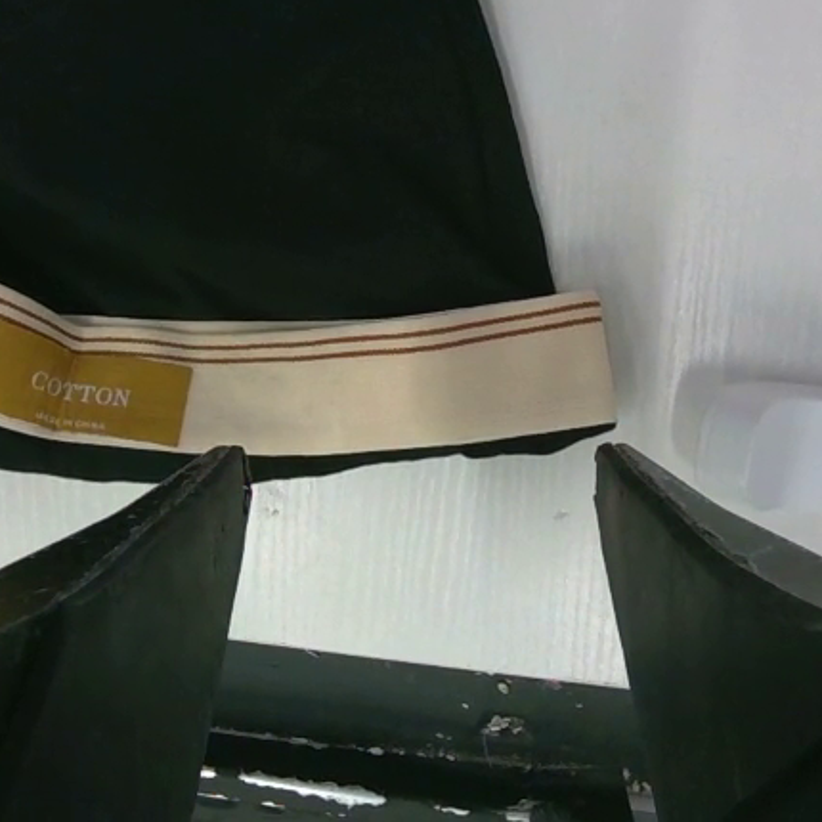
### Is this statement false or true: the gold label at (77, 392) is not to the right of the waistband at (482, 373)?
True

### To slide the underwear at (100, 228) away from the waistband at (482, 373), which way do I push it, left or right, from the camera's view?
Left

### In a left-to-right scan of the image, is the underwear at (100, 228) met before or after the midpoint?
Before

